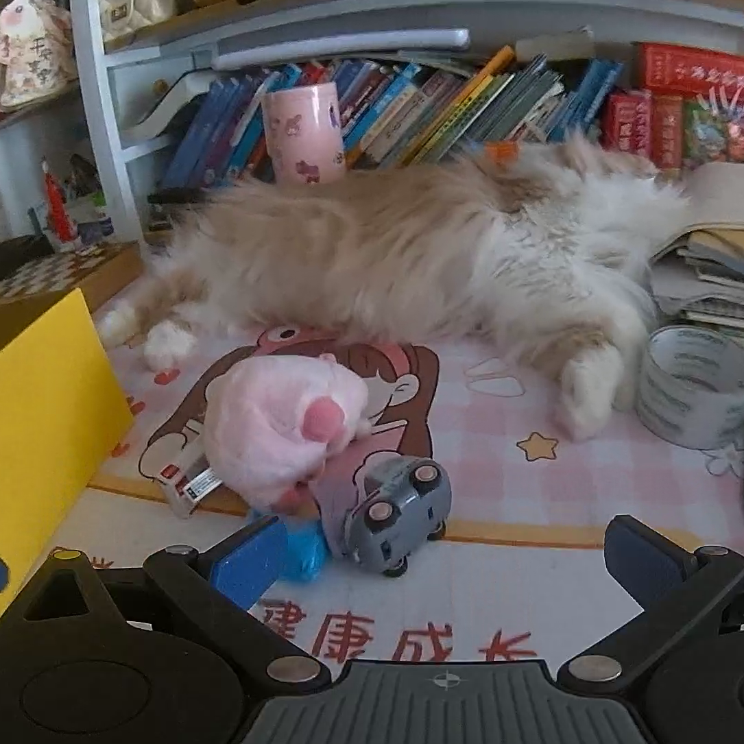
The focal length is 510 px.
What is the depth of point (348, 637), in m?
0.22
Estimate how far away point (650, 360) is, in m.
0.31
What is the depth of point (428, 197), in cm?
38.9
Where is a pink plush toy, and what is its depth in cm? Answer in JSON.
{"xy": [281, 414], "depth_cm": 23.6}
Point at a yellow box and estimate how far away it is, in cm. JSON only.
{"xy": [22, 411], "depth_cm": 23.5}
